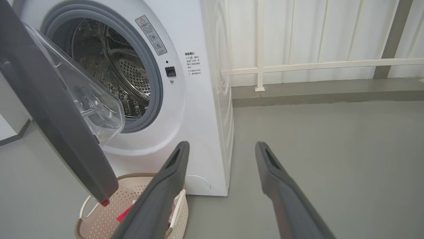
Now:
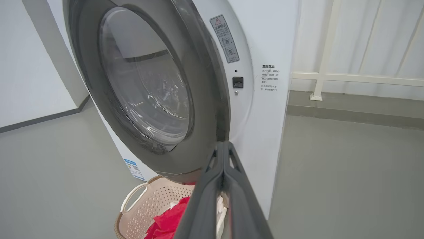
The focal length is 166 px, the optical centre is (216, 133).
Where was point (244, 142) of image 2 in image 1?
[188, 124]
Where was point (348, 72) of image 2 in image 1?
[282, 64]
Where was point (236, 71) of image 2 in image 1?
[167, 61]
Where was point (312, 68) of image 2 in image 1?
[253, 65]
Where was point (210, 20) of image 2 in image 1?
[135, 20]
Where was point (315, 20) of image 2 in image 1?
[247, 22]
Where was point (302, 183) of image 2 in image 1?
[254, 161]
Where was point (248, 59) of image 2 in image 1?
[174, 50]
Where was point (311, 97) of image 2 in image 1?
[256, 89]
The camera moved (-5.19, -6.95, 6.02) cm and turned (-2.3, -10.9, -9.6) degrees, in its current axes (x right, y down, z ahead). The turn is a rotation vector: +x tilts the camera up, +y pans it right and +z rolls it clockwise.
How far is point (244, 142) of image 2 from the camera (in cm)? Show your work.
Match in image 1: (188, 124)
Lens distortion: small
Corrected for the turn = (188, 124) rotated by (2.3, 10.9, 9.6) degrees = (222, 116)
Parallax in y = 116 − 142 = -26 px
Pixels from centre = 116 − 133 = -17 px
Depth = (focal length × move down − pixels from centre × move ahead) ÷ parallax = (166 × (-6.95) − (-17) × 6.02) ÷ (-26) = (-1153.7 − (-102.34)) ÷ (-26) = -1051.36 ÷ (-26) = 40.4 cm
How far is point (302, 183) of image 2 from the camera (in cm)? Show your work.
Match in image 1: (254, 161)
Lens distortion: small
Corrected for the turn = (254, 161) rotated by (2.3, 10.9, 9.6) degrees = (284, 165)
Parallax in x = 284 − 302 = -18 px
Pixels from centre = 284 − 216 = 68 px
Depth = (focal length × move right − pixels from centre × move ahead) ÷ parallax = (166 × (-5.19) − 68 × 6.02) ÷ (-18) = (-861.54 − 409.36) ÷ (-18) = -1270.9 ÷ (-18) = 70.6 cm
